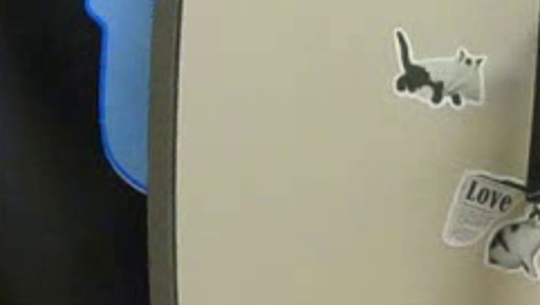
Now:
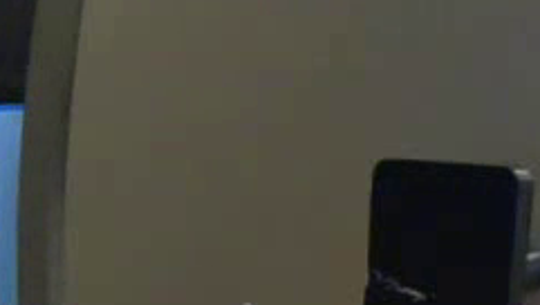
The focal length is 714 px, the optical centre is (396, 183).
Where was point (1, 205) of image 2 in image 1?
[129, 64]
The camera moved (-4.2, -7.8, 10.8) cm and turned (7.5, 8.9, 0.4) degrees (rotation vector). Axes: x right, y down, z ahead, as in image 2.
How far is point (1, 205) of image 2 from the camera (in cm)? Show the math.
Same point in image 1: (129, 64)
Lens distortion: too large to triangulate
Depth by eye ~ 64.7 cm
